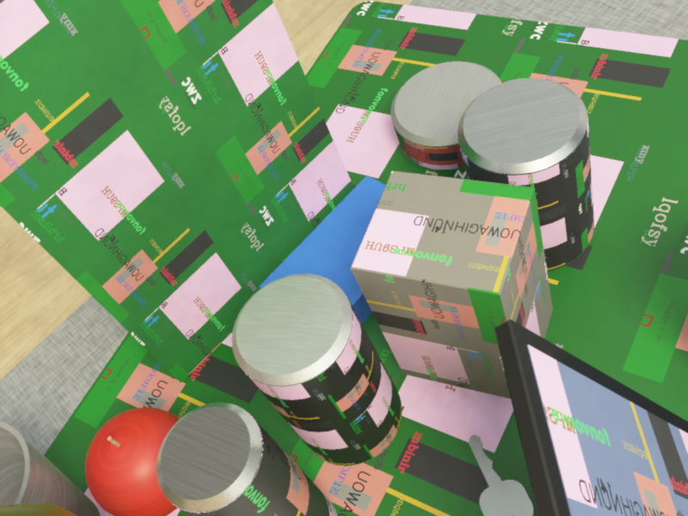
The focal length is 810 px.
Going by depth from the camera, is the can seen at (536, 155) the nearer one relative to the surface at (355, 240)? Yes or no?
Yes
Estimate the distance between the camera and the box seen at (453, 275). (Unit: millimeters)
399
The surface at (425, 411) is how far from the camera? (Unit: millimeters)
501
Compared to the surface at (493, 135), how much farther from the lens is the surface at (271, 203)? (Unit: millimeters)
74
What distance is the surface at (33, 74) from the camera at? (Unit: millimeters)
381
depth check: the surface at (672, 10) vs the surface at (648, 485), which is farther
surface at (672, 10)
